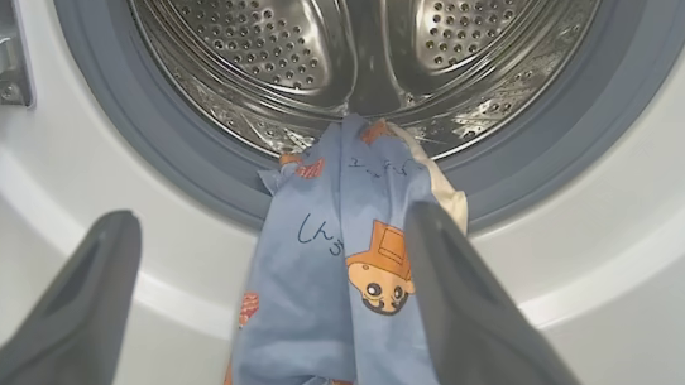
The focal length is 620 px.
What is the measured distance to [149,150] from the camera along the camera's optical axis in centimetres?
36.1

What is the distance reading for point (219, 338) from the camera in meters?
0.417

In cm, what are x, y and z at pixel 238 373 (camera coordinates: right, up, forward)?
(-6.4, -10.9, 37.5)

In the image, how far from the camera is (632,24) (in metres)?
0.336

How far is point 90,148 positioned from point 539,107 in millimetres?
281

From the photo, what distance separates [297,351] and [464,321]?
312 mm

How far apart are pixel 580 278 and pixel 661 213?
6.3 cm

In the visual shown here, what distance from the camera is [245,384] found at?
37.8 centimetres

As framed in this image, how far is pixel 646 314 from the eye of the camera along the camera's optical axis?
41.5 cm

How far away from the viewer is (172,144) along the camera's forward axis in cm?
36.2

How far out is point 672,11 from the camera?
0.325 metres

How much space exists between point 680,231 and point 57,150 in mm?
378

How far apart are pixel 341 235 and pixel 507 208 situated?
10.4cm

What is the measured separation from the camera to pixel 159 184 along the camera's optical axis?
14.71 inches

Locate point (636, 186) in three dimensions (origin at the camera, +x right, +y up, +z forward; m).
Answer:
(0.175, 0.004, 0.385)

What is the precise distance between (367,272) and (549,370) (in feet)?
0.951

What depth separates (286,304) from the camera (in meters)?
0.376

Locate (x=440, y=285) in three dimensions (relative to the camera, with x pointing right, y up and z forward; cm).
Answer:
(1.3, -1.3, 8.8)
